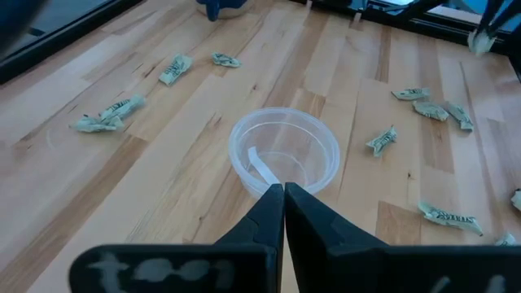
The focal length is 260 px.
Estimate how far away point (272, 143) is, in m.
0.31
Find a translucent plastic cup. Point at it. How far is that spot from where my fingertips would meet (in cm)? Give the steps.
Where the fingertips would meet: at (286, 195), depth ≈ 11.0 cm
Translucent plastic cup: at (282, 143), depth ≈ 31.2 cm
Ahead = object depth - fingertip depth = 31.2 - 11.0 = 20.2 cm
Right of the fingertips ≈ 1.4 cm
Down from the fingertips ≈ -2.6 cm
Distance = √(ahead² + right² + down²) = √(20.2² + 1.4² + (-2.6)²) = 20.4 cm
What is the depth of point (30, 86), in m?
0.34
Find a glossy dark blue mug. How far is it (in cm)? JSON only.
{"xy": [212, 12], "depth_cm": 44.2}
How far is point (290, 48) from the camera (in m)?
0.47
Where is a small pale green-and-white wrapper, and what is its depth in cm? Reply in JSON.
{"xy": [466, 223], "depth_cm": 26.6}
